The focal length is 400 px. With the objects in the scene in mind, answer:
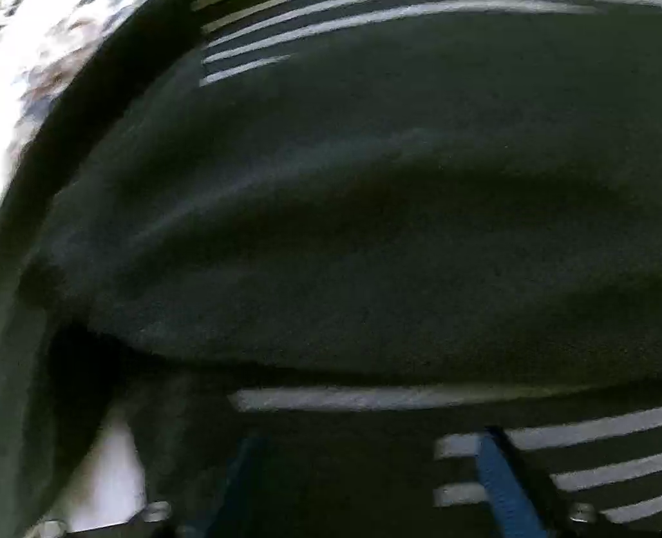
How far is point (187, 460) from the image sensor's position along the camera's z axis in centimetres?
12.9

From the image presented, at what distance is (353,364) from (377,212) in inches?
1.80

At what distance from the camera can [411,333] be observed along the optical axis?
0.362 ft

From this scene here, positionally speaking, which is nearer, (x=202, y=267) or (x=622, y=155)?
(x=622, y=155)

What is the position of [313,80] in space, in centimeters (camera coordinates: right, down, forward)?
(-0.7, -6.6, 12.7)

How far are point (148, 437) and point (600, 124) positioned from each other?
19.9 cm

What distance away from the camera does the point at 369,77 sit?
0.121 m

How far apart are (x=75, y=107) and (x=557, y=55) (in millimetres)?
202

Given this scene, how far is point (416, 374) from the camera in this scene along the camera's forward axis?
0.112 metres

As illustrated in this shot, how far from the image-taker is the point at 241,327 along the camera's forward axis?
125 mm

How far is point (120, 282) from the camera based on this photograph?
0.138m

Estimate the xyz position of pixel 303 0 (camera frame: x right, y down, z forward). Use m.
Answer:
(-0.014, -0.114, 0.139)

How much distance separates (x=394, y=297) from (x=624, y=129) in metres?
0.093

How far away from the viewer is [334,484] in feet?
0.373

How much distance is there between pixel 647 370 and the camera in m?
0.090

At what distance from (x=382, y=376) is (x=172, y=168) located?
0.107 metres

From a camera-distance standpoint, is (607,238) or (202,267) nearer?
(607,238)

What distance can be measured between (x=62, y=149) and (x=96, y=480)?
15.8cm

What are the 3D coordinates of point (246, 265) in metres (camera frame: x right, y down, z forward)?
(-0.027, -0.001, 0.127)

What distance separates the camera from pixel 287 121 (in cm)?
12.8
